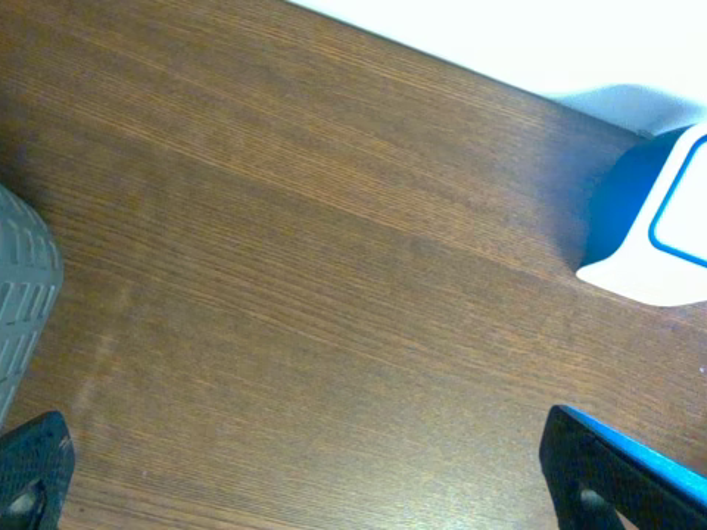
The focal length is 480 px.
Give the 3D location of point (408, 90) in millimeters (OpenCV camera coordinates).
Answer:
(45, -145, 403)

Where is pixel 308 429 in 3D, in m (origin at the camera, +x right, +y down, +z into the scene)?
(-0.035, 0.126, 0.365)

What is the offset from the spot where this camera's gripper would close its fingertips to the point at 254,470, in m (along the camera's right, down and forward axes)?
(-0.066, 0.121, 0.260)

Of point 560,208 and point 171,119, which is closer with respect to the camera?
point 171,119

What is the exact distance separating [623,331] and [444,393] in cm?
16.7

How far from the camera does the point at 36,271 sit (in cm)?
26.1

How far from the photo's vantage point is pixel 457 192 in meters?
0.405

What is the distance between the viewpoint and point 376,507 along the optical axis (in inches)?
14.60

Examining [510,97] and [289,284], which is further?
[510,97]

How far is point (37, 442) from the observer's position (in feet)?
0.258

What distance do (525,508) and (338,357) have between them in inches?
7.70

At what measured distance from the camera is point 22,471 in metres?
0.074

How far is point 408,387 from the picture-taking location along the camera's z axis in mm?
383

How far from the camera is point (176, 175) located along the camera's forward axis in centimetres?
36.0

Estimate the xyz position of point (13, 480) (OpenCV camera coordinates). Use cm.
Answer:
(-5.5, 3.5, 7.2)

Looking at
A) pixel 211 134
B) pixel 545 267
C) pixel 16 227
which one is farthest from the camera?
pixel 545 267

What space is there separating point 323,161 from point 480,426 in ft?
0.812

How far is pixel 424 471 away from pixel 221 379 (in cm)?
17.5

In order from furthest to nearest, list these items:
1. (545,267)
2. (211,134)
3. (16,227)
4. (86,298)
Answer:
(545,267)
(211,134)
(86,298)
(16,227)

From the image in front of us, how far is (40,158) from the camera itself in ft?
1.114

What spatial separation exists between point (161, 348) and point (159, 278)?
52 millimetres

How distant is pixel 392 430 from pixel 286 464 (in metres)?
0.086

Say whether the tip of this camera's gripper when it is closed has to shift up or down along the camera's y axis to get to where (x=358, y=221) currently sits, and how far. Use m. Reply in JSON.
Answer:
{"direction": "up", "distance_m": 0.069}

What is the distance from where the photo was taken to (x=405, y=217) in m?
0.394

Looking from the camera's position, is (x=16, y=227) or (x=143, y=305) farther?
(x=143, y=305)

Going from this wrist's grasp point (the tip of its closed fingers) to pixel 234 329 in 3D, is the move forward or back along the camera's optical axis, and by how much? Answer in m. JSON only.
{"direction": "forward", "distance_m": 0.265}

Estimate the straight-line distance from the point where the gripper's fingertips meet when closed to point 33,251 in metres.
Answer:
0.236
